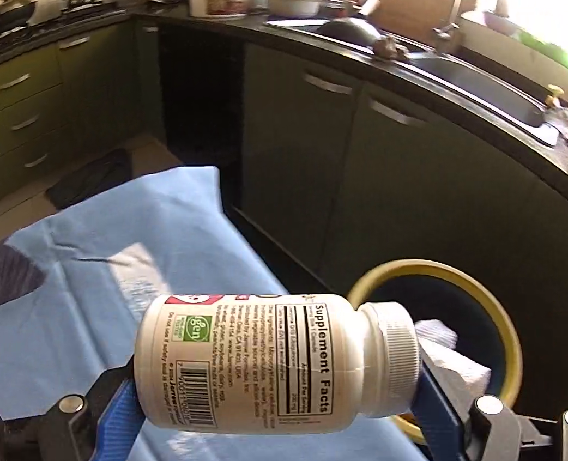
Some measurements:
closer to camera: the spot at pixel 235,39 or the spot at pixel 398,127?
The spot at pixel 398,127.
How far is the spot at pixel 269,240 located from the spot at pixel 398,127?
707 mm.
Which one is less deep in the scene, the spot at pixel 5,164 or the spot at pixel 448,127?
The spot at pixel 448,127.
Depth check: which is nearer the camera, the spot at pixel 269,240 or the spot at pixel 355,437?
The spot at pixel 355,437.
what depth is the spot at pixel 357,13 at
912 mm.
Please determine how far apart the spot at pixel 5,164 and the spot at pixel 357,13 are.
1666 mm.
